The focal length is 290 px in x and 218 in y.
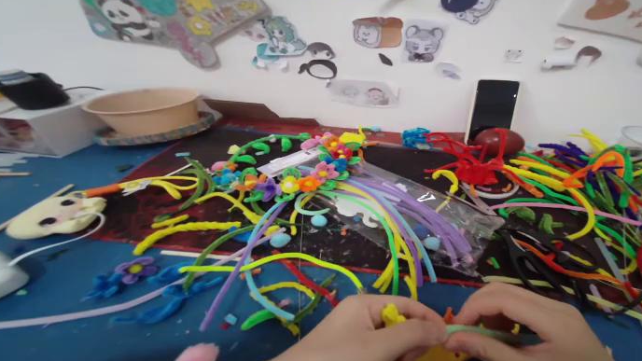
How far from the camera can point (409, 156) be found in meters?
0.486

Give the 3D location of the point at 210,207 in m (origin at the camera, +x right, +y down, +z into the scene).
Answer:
(-0.143, 0.045, 0.449)

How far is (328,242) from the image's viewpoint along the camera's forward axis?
1.229 ft

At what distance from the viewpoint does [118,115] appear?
0.573m

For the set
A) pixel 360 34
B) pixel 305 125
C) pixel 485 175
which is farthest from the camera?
pixel 305 125

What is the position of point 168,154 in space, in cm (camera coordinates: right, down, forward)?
(-24.8, -6.1, 55.9)

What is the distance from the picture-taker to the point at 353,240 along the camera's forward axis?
36.9 cm

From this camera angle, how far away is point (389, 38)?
17.46 inches

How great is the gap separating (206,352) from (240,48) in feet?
1.837

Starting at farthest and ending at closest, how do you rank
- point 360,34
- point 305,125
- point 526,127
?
point 305,125 → point 526,127 → point 360,34

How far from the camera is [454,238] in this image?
0.326 m

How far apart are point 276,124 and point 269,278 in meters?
0.432

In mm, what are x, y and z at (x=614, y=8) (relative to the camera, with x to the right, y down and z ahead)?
(411, -321, 307)

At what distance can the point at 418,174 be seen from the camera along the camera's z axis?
1.490 ft

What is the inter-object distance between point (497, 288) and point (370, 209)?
20.7 centimetres

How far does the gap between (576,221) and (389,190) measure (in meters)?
0.254

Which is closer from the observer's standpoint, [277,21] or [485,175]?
[485,175]

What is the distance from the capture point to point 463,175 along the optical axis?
41.0 centimetres

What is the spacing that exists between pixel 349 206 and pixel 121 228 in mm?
281

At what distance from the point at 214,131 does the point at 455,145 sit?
1.475 ft

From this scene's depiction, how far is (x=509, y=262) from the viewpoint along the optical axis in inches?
12.17

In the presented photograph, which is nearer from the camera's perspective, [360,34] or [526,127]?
[360,34]

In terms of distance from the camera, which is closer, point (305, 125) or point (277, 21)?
point (277, 21)
